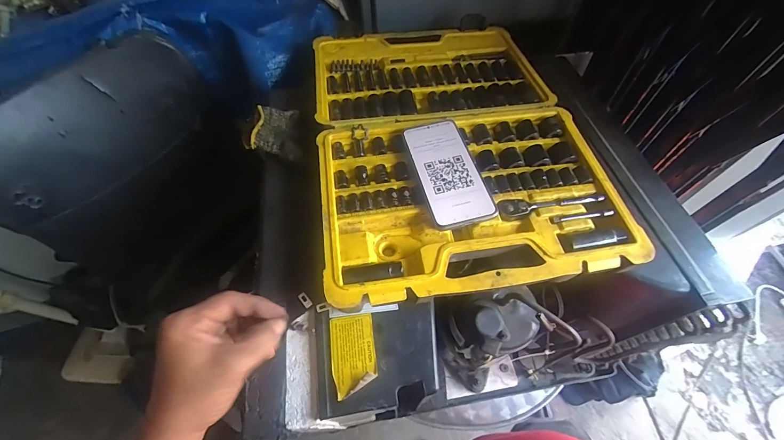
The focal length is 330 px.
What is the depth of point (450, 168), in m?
0.408
